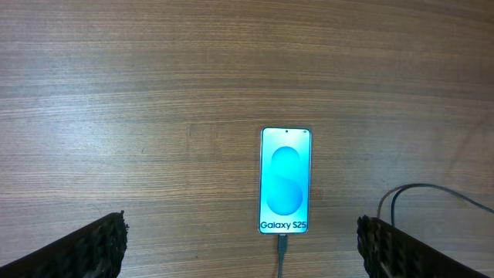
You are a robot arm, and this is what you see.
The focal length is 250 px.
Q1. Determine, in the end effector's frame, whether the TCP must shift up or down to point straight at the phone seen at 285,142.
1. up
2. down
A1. 2

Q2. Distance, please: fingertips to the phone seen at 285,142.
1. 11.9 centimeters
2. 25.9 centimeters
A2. 2

